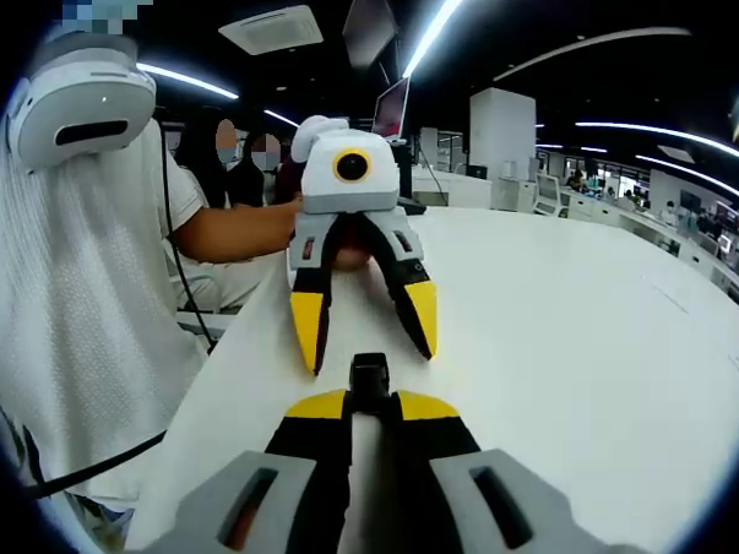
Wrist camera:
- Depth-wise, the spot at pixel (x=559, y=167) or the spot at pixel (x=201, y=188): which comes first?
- The spot at pixel (x=201, y=188) is in front.
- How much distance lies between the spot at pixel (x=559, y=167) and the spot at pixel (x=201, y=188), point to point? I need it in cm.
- My estimate is 648.2 centimetres.
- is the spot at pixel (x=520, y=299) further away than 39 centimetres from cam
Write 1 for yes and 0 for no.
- 0
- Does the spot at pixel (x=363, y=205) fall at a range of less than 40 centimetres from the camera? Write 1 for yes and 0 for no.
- 1
